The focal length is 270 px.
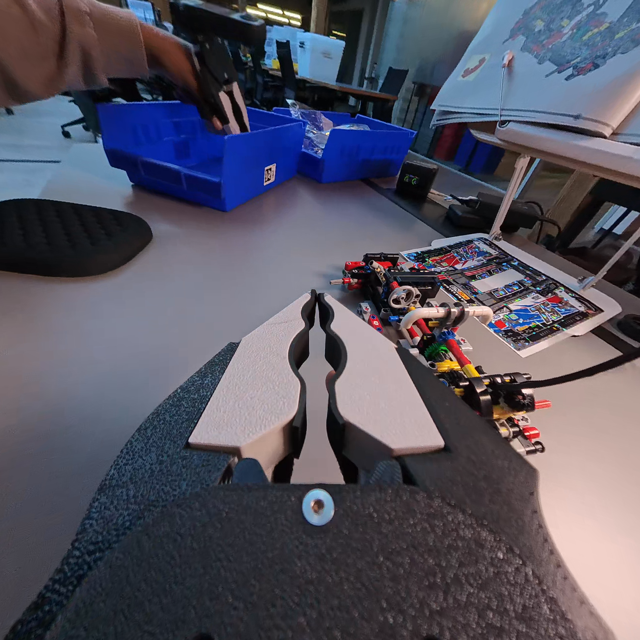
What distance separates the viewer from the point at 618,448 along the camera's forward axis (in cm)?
20.6

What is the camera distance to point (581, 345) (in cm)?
29.3

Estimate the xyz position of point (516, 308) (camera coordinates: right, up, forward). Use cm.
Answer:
(23.7, 1.4, 32.4)

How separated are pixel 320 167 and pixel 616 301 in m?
0.538

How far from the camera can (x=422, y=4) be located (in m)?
4.071

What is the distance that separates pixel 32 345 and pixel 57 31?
14.89 inches

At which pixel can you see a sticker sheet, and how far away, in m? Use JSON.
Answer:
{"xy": [512, 291], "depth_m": 0.347}

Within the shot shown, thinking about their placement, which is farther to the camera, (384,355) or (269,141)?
(269,141)

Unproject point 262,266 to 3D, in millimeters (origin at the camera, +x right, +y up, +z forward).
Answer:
(-69, 64, 322)

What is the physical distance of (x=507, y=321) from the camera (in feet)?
1.002

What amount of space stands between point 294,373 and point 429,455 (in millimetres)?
42

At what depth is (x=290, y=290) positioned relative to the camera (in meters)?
0.297

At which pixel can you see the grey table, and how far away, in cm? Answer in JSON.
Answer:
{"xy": [207, 277], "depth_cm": 29.3}

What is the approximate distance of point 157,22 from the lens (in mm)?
3427

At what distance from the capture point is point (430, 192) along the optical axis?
0.620 metres

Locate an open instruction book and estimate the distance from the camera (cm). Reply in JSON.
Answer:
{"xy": [540, 69], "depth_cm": 29.6}

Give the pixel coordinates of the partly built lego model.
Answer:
[429,332]

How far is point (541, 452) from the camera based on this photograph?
0.178 metres

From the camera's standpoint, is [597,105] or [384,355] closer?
[384,355]

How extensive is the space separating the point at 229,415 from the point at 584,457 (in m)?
0.263

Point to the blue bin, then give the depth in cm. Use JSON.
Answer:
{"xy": [214, 162], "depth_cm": 58.0}

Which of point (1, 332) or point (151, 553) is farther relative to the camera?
point (1, 332)
